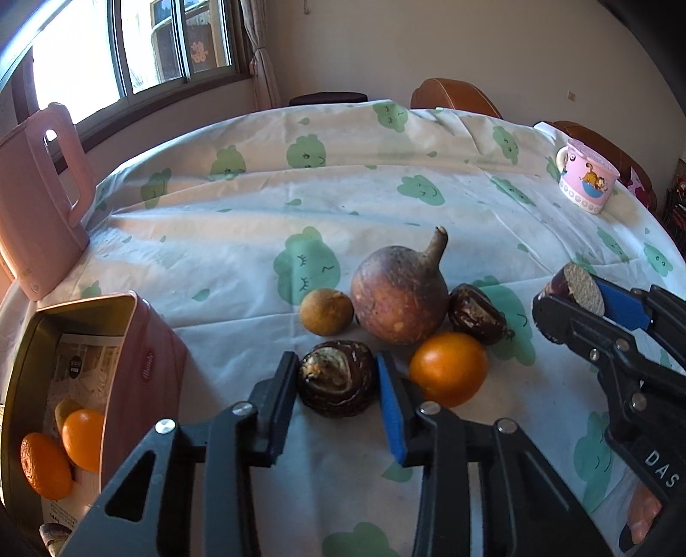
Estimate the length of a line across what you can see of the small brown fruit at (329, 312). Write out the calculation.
Actual span ≈ 2.7 cm
Opposite edges: (299, 312), (353, 312)
Span in the image = 353 - 299 = 54 px
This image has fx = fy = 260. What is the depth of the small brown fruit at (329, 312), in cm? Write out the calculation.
Depth = focal length * actual span / span in the image = 260 * 2.7 / 54 = 13.0 cm
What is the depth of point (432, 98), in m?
1.093
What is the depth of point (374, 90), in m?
1.733
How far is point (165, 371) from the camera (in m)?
0.108
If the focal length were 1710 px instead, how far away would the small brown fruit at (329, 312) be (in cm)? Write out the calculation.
Depth = focal length * actual span / span in the image = 1710 * 2.7 / 54 = 85.5 cm
